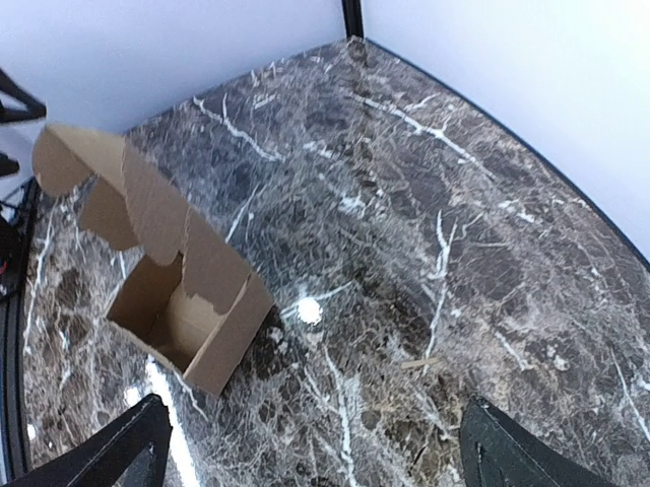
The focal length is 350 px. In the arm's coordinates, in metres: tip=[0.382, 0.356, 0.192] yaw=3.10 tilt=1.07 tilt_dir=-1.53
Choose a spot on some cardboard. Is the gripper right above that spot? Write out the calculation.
Cardboard: at (179, 320)
Spot straight below the gripper: (350, 444)
Error right in the image ≈ -0.164 m
Error up in the image ≈ 0.112 m
Image right, in the arm's axes = (cos(yaw), sin(yaw)) = (cos(3.10), sin(3.10)) = (-0.999, 0.042)
Image up, in the arm's axes = (-sin(yaw), cos(yaw)) = (-0.042, -0.999)
Move = error right × image right + error up × image up = -0.164 × (-0.999, 0.042) + 0.112 × (-0.042, -0.999) = (0.159, -0.119) m
Target = tip + move = (0.382, 0.356) + (0.159, -0.119) = (0.541, 0.237) m
Distance to move = √(0.159² + (-0.119)²) = 0.199 m
Lined up (within 0.02 m)? 0.199 ≥ 0.02, so no
